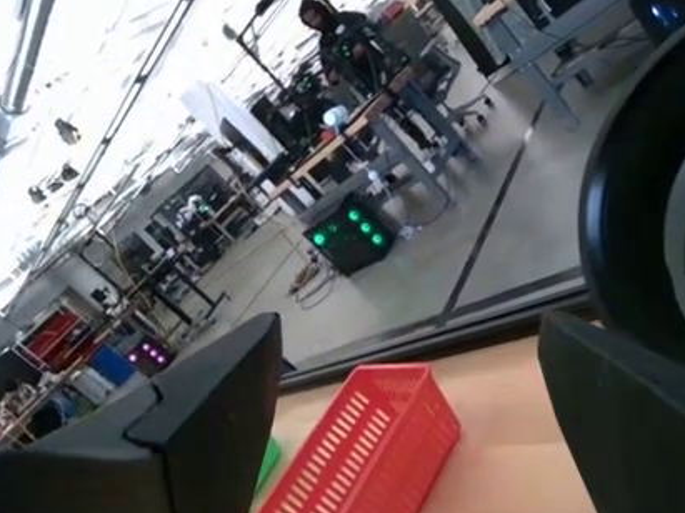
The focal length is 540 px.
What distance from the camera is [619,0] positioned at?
2438 mm

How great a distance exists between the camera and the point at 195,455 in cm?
6.8

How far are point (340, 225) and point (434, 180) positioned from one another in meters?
0.725

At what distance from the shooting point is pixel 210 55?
4.759 metres

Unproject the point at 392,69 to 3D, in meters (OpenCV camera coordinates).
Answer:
(0.355, -1.320, 3.756)

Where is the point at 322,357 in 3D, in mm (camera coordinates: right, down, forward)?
(-115, 600, 3262)

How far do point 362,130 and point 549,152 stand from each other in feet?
4.076

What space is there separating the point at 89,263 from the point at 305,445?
544.9cm

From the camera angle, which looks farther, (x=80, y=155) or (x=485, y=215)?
(x=80, y=155)

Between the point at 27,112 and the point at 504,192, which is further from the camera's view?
the point at 27,112

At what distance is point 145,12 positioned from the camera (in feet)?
14.327

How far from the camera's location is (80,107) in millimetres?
4792

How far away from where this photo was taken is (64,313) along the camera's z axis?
533.6 centimetres

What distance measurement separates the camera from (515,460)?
0.341 meters

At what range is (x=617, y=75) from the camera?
306.9 centimetres

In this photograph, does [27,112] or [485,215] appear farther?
[27,112]

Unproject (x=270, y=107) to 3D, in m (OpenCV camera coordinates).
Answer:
(-0.510, -1.073, 3.882)

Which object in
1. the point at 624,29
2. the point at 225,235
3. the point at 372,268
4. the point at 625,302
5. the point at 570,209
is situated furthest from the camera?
the point at 225,235

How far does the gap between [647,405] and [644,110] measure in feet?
0.331

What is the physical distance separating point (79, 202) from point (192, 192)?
1012mm

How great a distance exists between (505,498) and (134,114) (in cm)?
517.6

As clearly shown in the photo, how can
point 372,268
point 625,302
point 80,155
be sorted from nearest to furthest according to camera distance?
point 625,302
point 372,268
point 80,155

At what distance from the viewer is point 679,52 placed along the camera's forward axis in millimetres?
132
